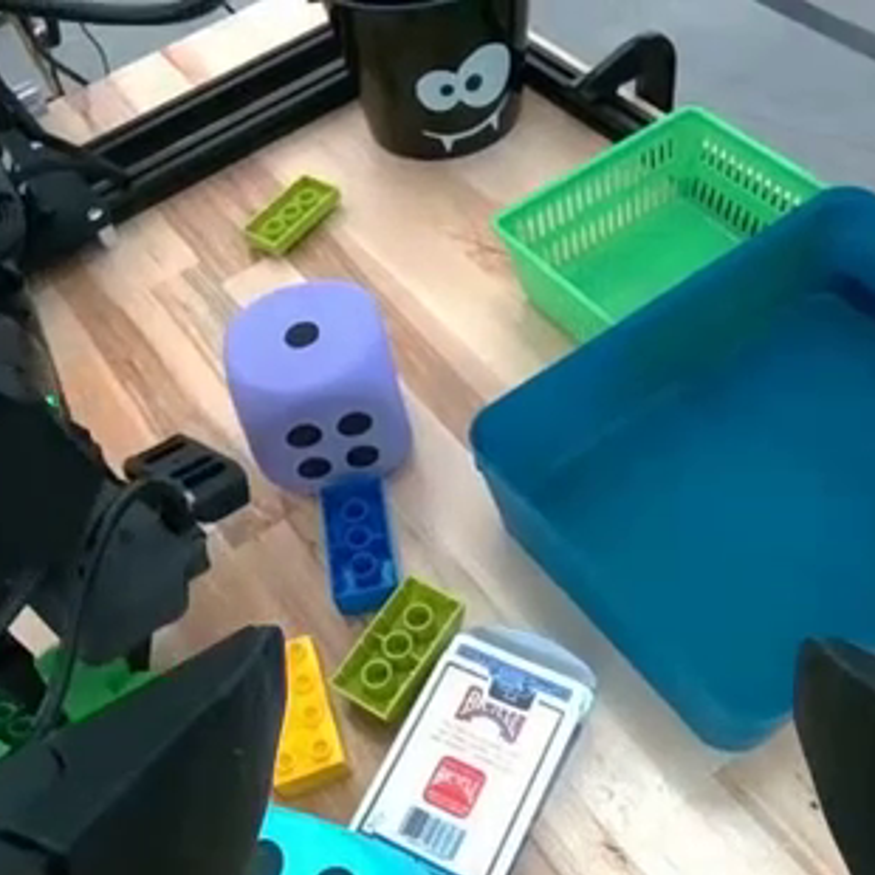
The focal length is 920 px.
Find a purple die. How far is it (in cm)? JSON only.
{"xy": [306, 354], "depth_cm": 43.4}
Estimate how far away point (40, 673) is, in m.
0.400
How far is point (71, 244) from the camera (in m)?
0.614
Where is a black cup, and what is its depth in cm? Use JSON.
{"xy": [433, 52], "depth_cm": 56.0}
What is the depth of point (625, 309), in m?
0.533
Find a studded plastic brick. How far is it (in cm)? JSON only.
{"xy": [407, 636], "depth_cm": 41.5}
